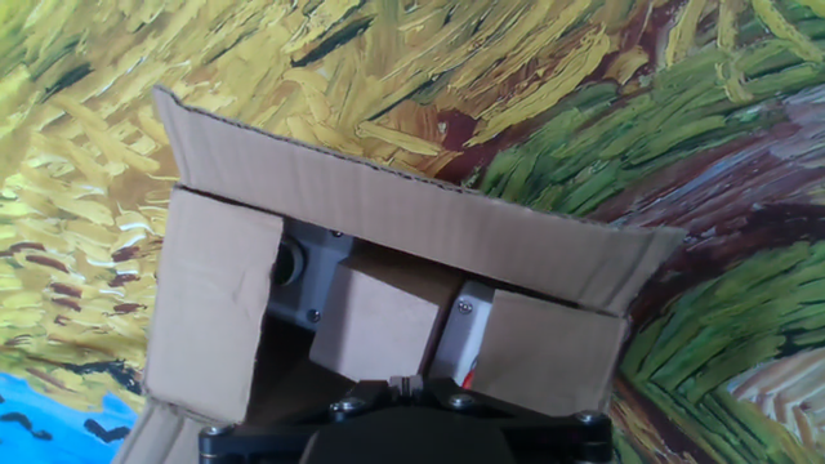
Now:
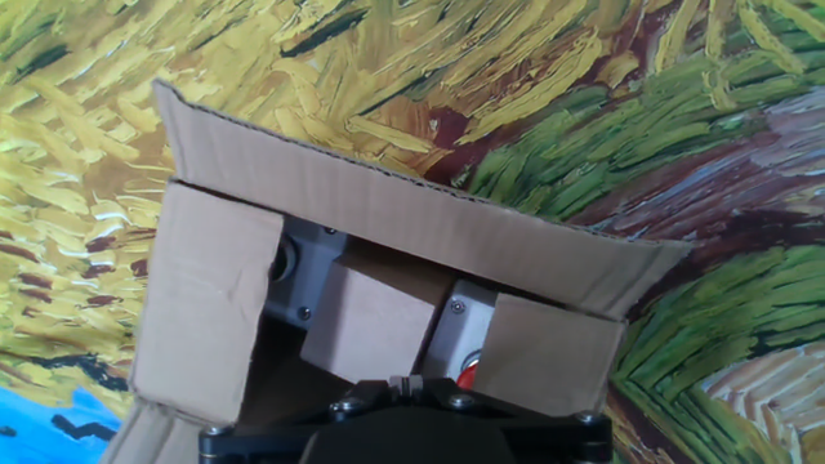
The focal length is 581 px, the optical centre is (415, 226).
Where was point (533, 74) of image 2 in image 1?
[540, 73]
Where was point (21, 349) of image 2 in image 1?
[54, 356]
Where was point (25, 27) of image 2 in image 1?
[51, 48]
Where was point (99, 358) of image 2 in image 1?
[126, 365]
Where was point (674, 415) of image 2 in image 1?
[700, 418]
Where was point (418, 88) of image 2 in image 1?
[425, 92]
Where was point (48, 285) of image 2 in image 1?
[78, 294]
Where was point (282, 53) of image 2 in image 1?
[293, 63]
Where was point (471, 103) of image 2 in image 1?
[478, 105]
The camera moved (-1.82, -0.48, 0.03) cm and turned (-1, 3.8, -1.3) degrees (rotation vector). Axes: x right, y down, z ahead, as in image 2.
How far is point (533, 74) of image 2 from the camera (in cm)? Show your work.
Match in image 1: (540, 73)
Lens distortion: small
Without the rotation = (540, 73) rotated by (1, -3.8, 1.3) degrees = (504, 66)
Shift in x = 504 - 533 = -29 px
Pixels from centre = 504 - 415 = 89 px
Depth = (focal length · move right - pixels from centre · move ahead) / shift = (581 · (-1.82) - 89 · 0.03) / (-29) = (-1057.42 - 2.67) / (-29) = -1060.09 / (-29) = 36.6 cm
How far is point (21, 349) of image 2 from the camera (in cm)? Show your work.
Match in image 1: (54, 356)
Lens distortion: small
Without the rotation = (54, 356) rotated by (1, -3.8, 1.3) degrees = (-3, 342)
Shift in x = -3 - 21 = -24 px
Pixels from centre = -3 - 415 = -418 px
Depth = (focal length · move right - pixels from centre · move ahead) / shift = (581 · (-1.82) - (-418) · 0.03) / (-24) = (-1057.42 - (-12.54)) / (-24) = -1044.88 / (-24) = 43.5 cm
